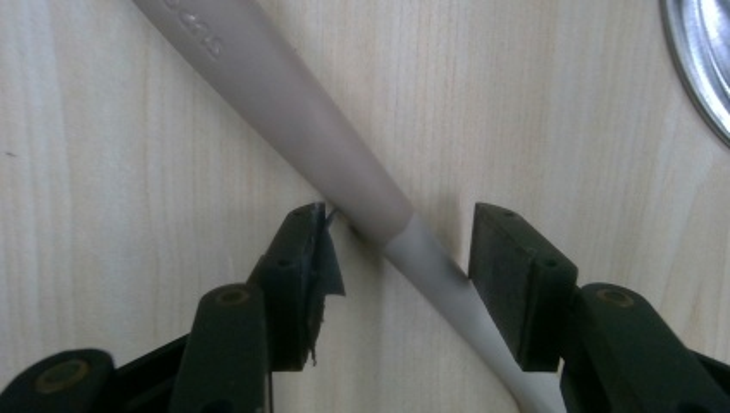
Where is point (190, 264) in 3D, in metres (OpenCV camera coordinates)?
(-0.055, 0.018, 0.117)

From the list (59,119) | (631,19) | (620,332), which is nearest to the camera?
(620,332)

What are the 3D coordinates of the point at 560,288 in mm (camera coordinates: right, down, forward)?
(37, 15, 69)

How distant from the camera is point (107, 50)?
0.345 ft

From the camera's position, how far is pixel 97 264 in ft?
0.370

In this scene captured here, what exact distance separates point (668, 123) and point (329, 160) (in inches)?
5.01

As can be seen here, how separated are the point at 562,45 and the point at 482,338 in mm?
102

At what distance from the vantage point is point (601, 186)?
136mm

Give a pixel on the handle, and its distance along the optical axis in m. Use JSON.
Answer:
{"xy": [284, 104], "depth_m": 0.088}

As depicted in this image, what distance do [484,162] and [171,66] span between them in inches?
4.03

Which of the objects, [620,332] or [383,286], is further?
[383,286]

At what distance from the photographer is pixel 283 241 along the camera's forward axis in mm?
79

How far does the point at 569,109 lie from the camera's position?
0.425ft

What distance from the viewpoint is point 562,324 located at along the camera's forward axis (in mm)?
72

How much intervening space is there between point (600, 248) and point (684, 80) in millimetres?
66

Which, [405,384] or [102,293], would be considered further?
[405,384]

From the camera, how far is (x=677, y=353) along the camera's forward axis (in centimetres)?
5.4

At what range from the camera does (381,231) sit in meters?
0.115
